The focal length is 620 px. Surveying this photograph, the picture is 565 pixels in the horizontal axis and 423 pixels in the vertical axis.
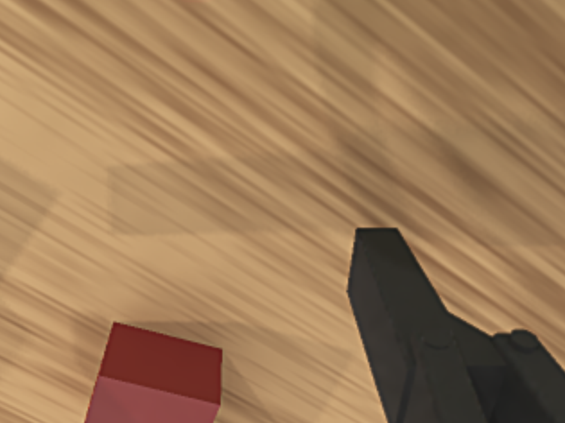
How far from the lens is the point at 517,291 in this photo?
180 mm

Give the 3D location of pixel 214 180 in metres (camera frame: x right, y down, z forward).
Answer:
(-0.018, -0.008, 0.156)

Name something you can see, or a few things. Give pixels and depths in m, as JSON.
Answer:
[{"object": "block", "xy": [151, 405], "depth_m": 0.165}]

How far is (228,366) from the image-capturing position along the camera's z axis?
0.617 feet

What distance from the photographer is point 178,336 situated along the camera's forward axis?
0.181 m

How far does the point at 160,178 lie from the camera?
0.507 ft

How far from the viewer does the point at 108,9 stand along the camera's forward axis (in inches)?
5.22

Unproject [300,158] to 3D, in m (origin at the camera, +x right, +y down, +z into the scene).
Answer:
(0.004, -0.013, 0.155)

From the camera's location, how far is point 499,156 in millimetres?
158

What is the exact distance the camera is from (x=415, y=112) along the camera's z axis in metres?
0.150

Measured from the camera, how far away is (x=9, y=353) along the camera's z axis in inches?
7.12
